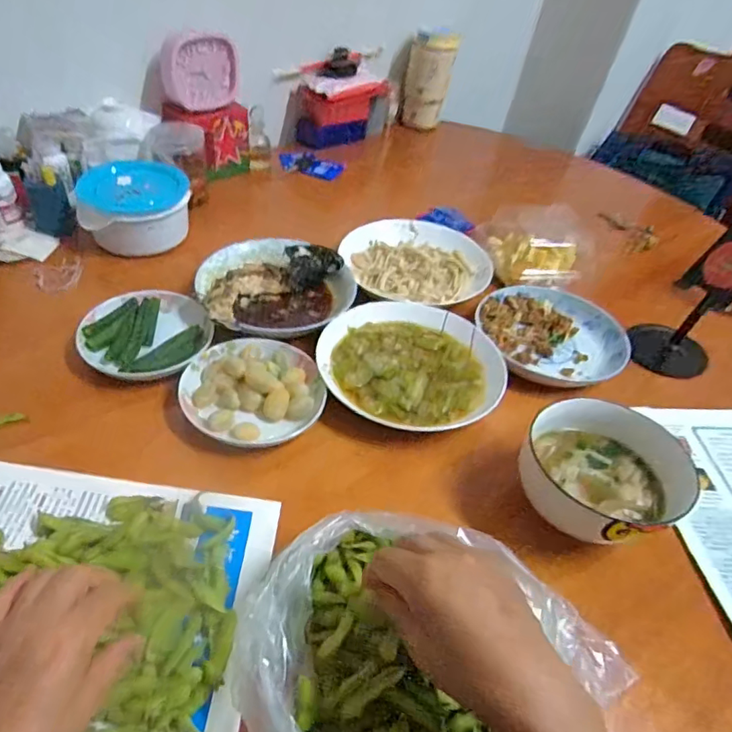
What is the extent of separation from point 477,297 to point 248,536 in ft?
1.456

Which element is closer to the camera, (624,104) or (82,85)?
(82,85)

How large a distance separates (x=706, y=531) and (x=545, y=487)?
18.2 centimetres

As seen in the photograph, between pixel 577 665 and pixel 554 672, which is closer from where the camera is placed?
pixel 554 672

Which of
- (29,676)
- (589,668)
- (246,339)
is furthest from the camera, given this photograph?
(246,339)

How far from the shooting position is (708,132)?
1369 mm

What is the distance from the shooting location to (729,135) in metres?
1.337

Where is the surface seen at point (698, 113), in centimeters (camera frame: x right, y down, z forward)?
(70.6, -52.9, 138.7)

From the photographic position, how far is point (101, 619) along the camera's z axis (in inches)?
11.52

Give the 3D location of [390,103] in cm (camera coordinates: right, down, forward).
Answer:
(3.2, -53.7, 122.5)

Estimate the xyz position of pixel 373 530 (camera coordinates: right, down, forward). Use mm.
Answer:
(4, 134, 408)

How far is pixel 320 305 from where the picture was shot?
2.309 ft

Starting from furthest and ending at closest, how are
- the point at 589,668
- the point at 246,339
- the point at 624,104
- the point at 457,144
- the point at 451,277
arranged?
the point at 624,104
the point at 457,144
the point at 451,277
the point at 246,339
the point at 589,668

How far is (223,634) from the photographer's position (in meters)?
0.364

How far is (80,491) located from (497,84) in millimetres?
1314

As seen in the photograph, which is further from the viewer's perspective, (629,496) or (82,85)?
(82,85)

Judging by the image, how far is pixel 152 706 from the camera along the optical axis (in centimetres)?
31.1

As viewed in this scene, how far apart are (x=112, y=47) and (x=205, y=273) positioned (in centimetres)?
65.1

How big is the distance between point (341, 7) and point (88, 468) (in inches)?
42.65

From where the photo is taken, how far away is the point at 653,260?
0.918 metres

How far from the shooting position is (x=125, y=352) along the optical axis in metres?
0.562

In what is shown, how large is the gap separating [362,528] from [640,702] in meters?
0.248

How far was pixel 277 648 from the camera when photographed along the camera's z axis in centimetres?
33.8
